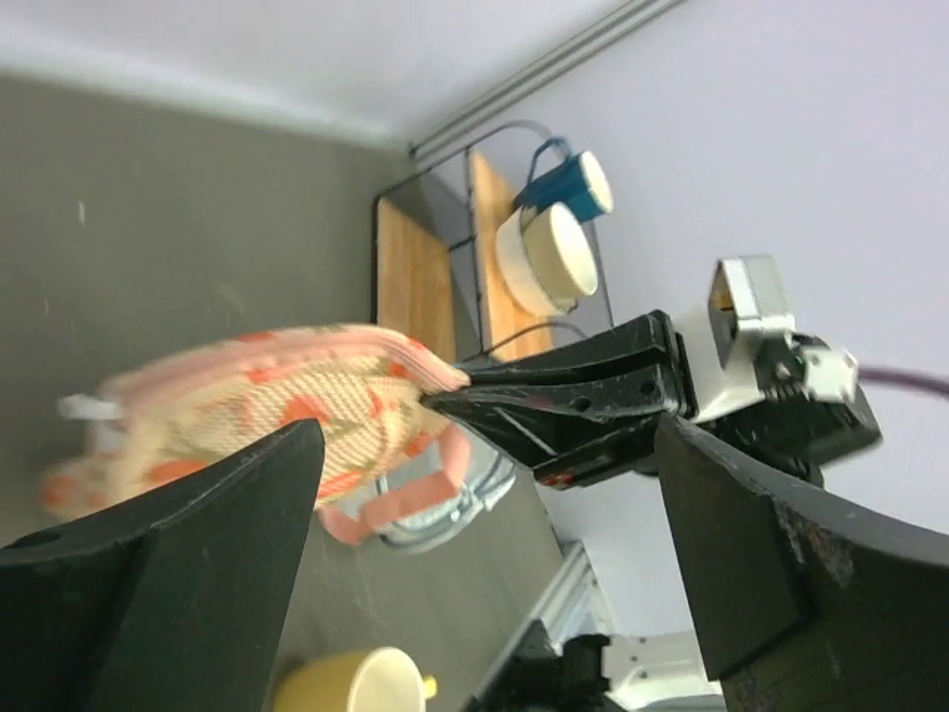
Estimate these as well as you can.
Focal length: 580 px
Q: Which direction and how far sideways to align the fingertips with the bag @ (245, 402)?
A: 9.6 centimetres to the left.
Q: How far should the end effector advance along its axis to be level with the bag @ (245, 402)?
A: 5.2 centimetres.
